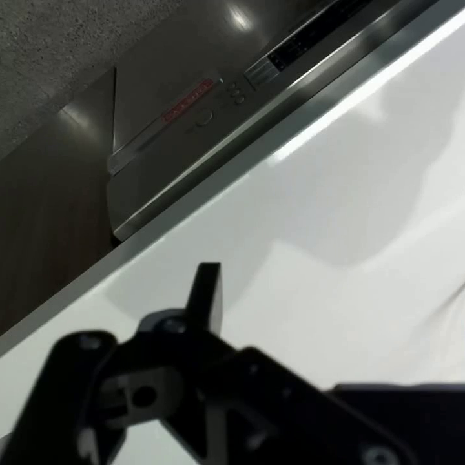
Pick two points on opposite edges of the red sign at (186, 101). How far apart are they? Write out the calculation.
Physical size ≈ 7.8 cm
Endpoints: (163, 121), (212, 80)
Apparent size = √((212 - 163)² + (121 - 80)²) = 64 px
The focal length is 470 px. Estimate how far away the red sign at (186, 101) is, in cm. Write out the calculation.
Depth = focal length · physical size / apparent size = 470 · 7.8 / 64 = 57.3 cm
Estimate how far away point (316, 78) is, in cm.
45.7
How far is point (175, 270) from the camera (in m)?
0.478
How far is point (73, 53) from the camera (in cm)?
113.9
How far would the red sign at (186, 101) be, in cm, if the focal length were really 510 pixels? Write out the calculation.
Depth = focal length · physical size / apparent size = 510 · 7.8 / 64 = 62.2 cm
